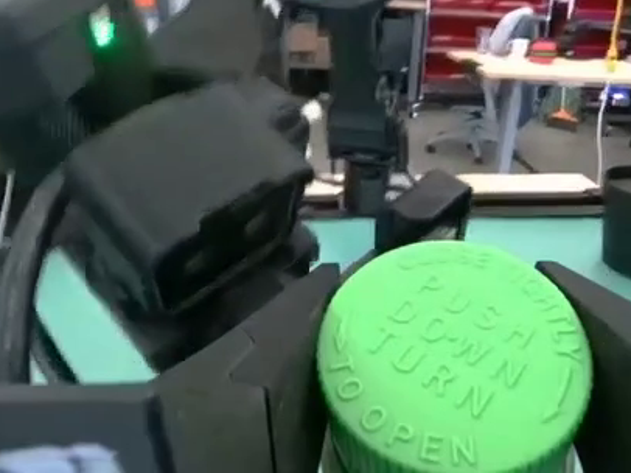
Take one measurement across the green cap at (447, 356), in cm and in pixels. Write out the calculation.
Physical span ~ 4.2 cm
Edges: (317, 356), (591, 356)
Span in pixels = 591 - 317 = 274 px
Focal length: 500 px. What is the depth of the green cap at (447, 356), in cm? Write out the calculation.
Distance = focal length * physical span / span in pixels = 500 * 4.2 / 274 = 7.7 cm
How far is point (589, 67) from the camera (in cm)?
257.2
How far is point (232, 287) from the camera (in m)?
0.150
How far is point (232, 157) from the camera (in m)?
0.126
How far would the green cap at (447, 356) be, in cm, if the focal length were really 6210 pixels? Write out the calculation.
Distance = focal length * physical span / span in pixels = 6210 * 4.2 / 274 = 95.2 cm
